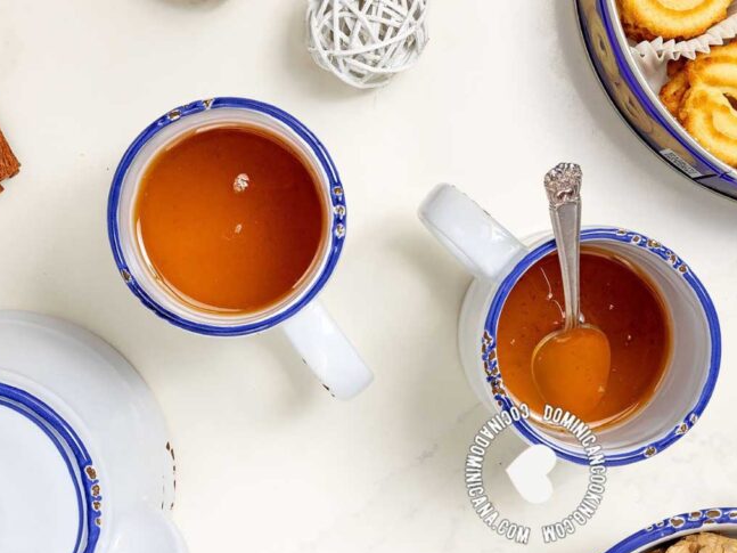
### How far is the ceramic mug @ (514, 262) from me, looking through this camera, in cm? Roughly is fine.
54

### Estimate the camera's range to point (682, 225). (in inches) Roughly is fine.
24

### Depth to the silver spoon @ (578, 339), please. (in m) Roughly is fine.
0.56

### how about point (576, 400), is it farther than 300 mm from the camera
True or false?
true

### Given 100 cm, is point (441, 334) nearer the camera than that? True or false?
true

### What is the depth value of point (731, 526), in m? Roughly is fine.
0.54

